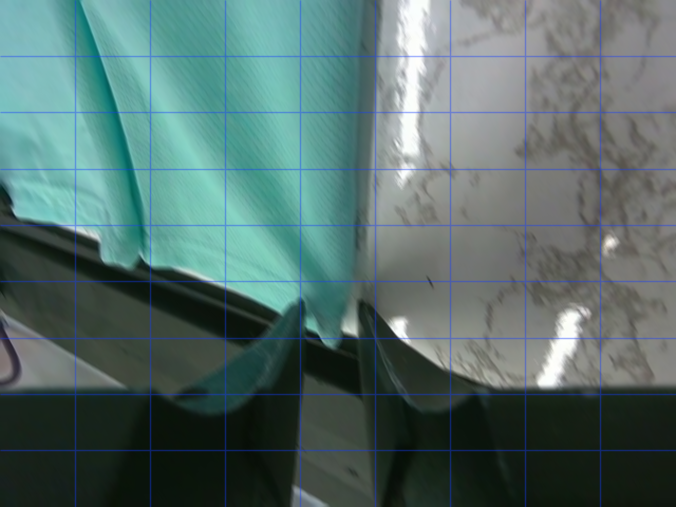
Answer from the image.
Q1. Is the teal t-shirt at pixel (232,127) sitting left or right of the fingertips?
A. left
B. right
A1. A.

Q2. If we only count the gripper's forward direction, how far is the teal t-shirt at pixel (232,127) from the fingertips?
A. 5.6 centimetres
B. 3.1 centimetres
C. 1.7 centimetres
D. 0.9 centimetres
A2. B.

